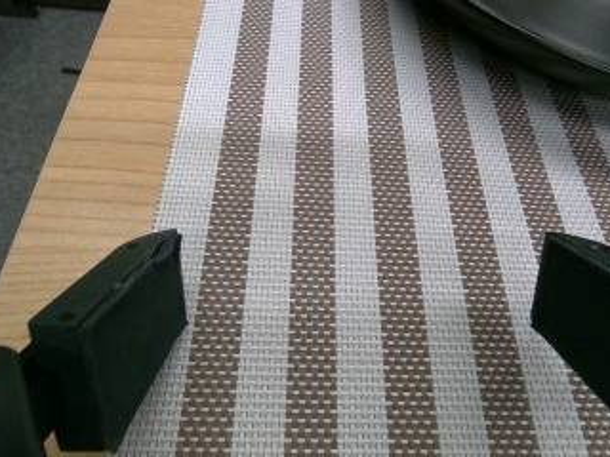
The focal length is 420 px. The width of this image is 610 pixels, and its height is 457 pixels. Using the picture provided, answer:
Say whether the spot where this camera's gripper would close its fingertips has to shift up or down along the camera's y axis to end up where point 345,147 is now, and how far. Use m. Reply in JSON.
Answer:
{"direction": "up", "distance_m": 0.032}

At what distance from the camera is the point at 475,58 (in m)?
0.150

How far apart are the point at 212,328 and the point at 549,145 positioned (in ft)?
0.389

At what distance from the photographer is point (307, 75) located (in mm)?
141

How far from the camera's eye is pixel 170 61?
0.140 metres

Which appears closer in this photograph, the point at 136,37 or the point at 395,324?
the point at 395,324

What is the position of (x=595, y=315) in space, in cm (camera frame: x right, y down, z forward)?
(5.2, 1.6, 7.1)

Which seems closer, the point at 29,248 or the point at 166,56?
the point at 29,248

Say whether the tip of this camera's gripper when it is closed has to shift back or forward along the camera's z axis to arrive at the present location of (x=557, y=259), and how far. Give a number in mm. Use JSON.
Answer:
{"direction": "back", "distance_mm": 33}

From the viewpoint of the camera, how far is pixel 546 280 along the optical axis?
0.083 metres

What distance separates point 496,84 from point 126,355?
0.469 feet

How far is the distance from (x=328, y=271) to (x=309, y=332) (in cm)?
1.7

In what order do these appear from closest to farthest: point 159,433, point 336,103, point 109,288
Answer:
point 109,288 → point 159,433 → point 336,103

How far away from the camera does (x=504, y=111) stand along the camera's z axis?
138mm

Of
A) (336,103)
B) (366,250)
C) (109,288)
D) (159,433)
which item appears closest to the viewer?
(109,288)

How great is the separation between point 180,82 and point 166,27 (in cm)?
2.8

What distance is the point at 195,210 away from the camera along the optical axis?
114 millimetres

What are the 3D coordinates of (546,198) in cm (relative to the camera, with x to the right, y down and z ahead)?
(7.3, -0.9, 12.1)

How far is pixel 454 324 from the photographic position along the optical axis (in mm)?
101

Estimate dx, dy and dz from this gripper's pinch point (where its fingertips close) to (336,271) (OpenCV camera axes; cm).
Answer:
(-0.6, 0.4, -0.6)

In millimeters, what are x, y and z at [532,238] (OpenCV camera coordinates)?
(65, 3, 114)

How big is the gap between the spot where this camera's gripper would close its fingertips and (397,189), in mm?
24

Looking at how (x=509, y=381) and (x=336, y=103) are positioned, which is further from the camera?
(x=336, y=103)

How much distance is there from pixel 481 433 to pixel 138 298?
0.078 metres

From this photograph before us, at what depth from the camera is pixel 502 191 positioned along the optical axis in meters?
0.122

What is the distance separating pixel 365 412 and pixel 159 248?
0.056 meters

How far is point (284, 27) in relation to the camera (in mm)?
152
